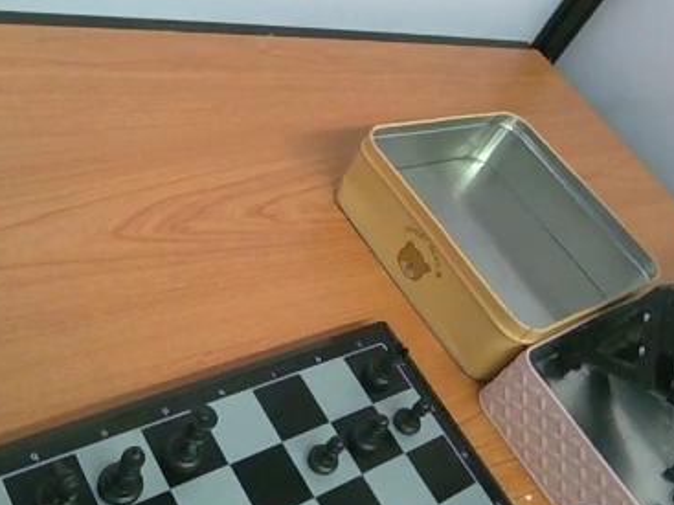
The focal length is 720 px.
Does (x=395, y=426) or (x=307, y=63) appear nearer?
(x=395, y=426)

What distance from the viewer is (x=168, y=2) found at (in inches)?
23.81

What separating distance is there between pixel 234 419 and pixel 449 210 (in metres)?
0.288

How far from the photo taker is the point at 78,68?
0.499 m

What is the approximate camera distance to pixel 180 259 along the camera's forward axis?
0.424 meters

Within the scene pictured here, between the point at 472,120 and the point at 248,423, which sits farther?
the point at 472,120

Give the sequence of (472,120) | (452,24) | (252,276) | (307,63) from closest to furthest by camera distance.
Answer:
(252,276), (472,120), (307,63), (452,24)

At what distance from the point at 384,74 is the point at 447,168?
0.429ft

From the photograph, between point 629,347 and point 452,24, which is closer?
point 629,347

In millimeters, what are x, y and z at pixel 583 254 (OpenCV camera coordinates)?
(197, 2, 584)

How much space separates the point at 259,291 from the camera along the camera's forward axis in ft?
1.427

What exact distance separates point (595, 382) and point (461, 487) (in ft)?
0.576

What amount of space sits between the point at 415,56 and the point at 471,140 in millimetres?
165

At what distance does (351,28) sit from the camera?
2.435ft

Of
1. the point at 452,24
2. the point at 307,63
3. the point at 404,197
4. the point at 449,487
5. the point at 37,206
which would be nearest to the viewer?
the point at 449,487

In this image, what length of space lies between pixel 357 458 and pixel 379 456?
0.014m

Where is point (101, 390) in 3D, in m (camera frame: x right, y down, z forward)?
(-0.116, 0.068, 0.347)

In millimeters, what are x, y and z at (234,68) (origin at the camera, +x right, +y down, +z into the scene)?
(-83, -146, 579)

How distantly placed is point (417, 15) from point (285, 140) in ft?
1.024

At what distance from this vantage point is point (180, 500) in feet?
1.017

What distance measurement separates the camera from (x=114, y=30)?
1.789 feet

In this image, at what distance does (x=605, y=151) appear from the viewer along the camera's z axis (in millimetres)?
767

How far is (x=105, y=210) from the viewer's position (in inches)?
16.75
